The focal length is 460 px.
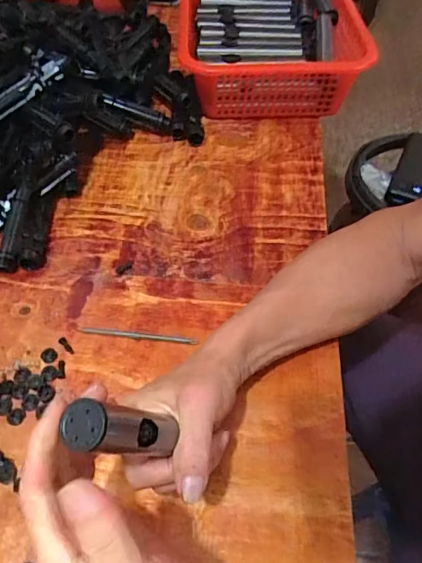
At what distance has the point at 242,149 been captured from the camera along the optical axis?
2.015 feet

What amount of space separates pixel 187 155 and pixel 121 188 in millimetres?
101

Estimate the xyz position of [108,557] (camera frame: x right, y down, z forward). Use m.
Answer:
(-0.045, 0.121, 0.201)

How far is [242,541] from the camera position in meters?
0.34

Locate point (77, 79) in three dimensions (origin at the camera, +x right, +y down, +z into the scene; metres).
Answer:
(-0.169, -0.256, 0.583)

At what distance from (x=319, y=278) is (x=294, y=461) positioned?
0.501 ft

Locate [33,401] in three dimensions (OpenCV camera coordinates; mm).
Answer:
(-154, 104, 395)

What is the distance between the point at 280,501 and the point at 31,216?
376mm

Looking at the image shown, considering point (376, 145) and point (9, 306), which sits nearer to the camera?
point (9, 306)

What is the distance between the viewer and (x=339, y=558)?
330mm

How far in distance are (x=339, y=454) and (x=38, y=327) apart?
0.968ft

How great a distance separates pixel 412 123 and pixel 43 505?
1.84m

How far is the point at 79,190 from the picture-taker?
56.1cm

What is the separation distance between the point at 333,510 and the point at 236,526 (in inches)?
2.93

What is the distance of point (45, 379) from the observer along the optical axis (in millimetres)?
408

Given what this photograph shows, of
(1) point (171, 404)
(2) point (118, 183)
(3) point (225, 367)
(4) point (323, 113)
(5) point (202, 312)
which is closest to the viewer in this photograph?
(1) point (171, 404)

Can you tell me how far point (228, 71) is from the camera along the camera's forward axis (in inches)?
22.45

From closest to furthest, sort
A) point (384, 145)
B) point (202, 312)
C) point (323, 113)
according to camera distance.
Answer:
point (202, 312)
point (323, 113)
point (384, 145)

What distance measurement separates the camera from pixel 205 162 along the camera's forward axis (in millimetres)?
599

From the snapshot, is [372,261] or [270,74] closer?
[372,261]

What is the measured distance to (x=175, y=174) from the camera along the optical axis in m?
0.58

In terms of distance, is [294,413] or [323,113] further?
[323,113]

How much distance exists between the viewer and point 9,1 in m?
0.67
